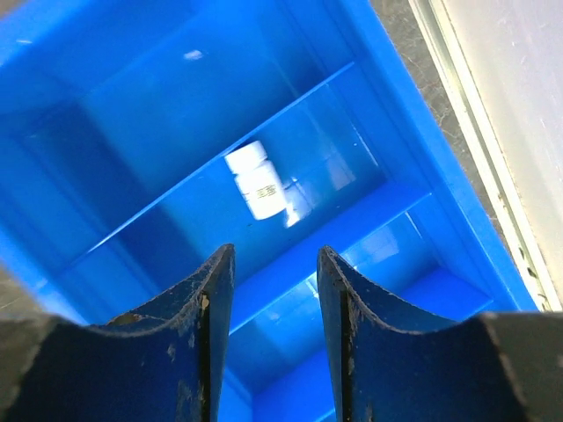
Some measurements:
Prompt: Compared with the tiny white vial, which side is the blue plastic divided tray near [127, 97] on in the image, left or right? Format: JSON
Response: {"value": "left"}

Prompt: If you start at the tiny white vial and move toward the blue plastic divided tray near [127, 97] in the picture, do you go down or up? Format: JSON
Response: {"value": "up"}

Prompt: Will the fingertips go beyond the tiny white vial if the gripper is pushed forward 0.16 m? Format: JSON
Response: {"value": true}

